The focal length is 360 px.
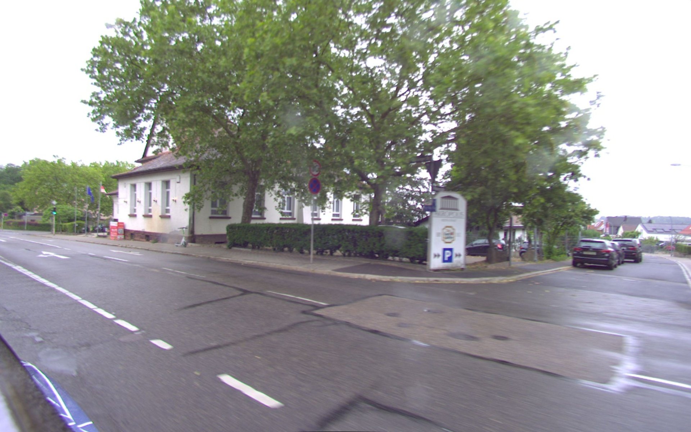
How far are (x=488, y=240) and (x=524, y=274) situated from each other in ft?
8.13

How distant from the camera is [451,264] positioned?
460 inches

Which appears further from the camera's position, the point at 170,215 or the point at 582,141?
the point at 170,215

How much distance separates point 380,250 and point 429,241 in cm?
200

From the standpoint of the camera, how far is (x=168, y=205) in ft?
85.0

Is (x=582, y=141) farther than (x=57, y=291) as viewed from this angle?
Yes

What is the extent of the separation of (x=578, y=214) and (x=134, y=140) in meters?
23.4

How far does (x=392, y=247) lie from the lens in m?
12.3

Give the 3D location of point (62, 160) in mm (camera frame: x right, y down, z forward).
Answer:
(-40009, -7606, 51678)

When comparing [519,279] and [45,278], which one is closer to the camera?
[45,278]

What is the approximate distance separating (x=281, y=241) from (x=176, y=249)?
8.56 m

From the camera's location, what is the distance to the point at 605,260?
17561mm

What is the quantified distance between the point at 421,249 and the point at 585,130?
5.38m

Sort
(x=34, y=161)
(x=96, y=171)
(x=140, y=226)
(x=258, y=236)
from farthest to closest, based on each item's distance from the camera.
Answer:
(x=96, y=171) > (x=34, y=161) > (x=140, y=226) > (x=258, y=236)

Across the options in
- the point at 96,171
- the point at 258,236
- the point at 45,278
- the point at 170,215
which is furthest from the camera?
the point at 96,171

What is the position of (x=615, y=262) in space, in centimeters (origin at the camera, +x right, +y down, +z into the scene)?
(1323, 222, 1726)

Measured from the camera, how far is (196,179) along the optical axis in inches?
913

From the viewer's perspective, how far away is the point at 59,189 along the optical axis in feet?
175

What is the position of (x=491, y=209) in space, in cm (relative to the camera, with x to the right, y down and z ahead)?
(648, -23, 1537)

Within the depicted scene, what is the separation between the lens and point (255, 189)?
783 inches

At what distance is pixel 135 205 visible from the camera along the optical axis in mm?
29824

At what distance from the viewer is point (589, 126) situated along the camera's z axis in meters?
8.88

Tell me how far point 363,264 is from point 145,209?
71.3ft
